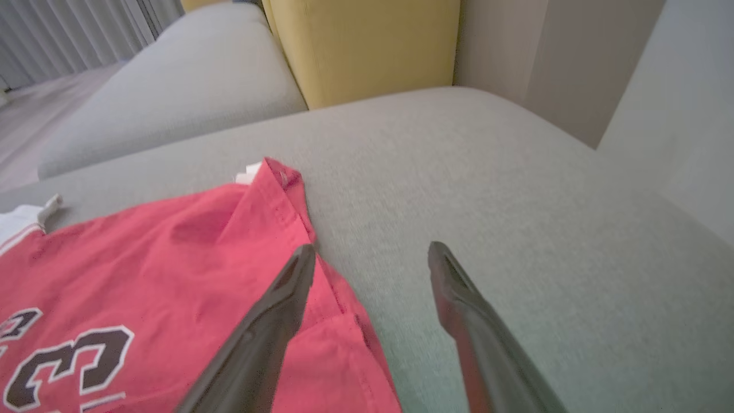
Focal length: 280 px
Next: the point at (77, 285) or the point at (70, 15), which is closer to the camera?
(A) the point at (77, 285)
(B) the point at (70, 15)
A
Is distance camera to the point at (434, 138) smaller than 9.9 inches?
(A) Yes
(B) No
B
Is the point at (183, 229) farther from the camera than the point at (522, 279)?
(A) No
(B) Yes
B
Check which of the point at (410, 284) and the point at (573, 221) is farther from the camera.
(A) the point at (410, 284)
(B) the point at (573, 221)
B
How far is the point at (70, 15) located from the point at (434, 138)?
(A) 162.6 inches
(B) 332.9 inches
A
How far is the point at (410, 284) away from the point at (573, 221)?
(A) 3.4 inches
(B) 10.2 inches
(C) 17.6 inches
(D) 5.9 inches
D
